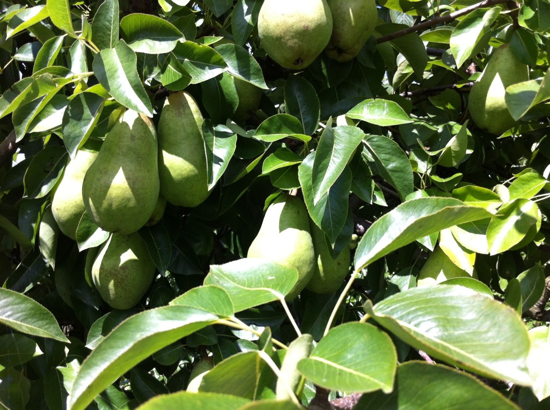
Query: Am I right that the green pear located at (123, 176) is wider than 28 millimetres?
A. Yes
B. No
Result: A. Yes
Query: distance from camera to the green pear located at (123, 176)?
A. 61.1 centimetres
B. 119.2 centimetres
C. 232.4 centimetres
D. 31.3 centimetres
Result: A. 61.1 centimetres
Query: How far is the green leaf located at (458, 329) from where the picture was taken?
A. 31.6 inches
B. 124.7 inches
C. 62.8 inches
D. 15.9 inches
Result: D. 15.9 inches
